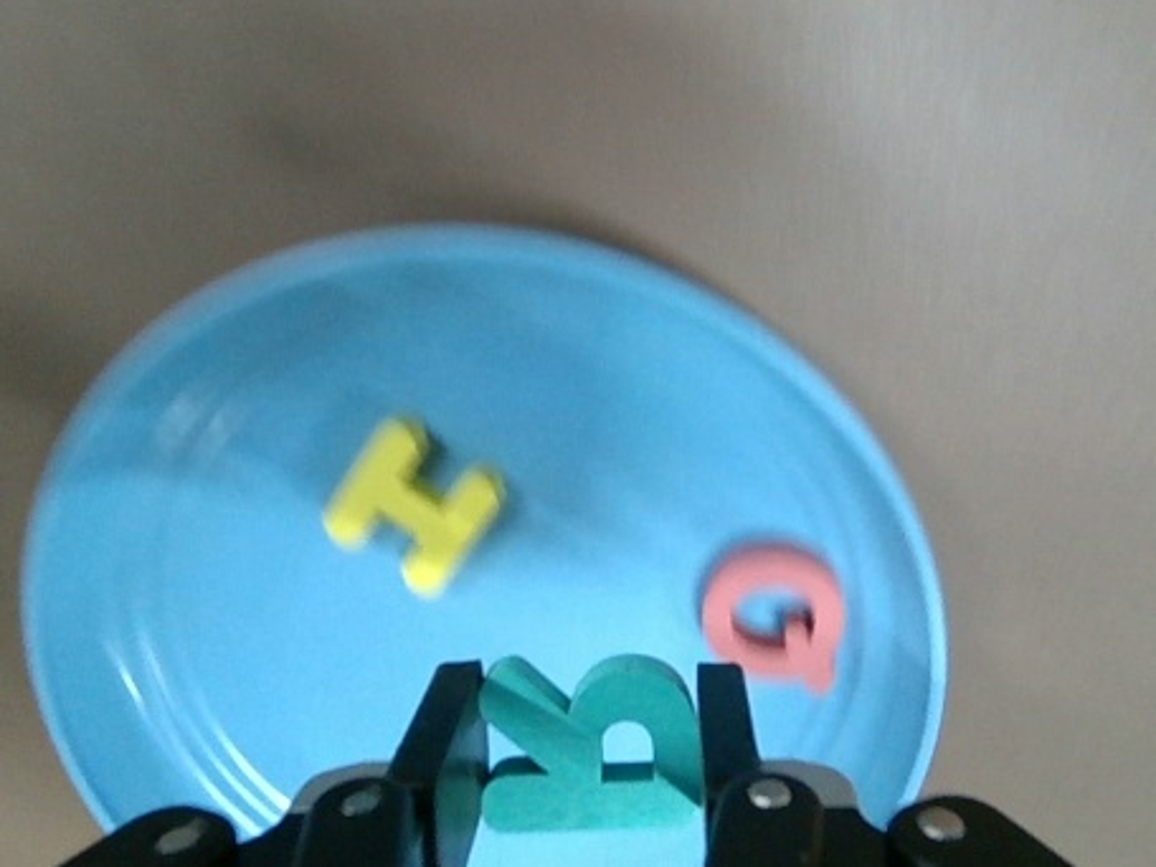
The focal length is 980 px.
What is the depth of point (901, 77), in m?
0.192
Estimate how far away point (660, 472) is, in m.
0.216
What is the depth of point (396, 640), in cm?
23.1
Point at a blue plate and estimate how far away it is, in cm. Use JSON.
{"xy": [224, 655], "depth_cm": 23.0}
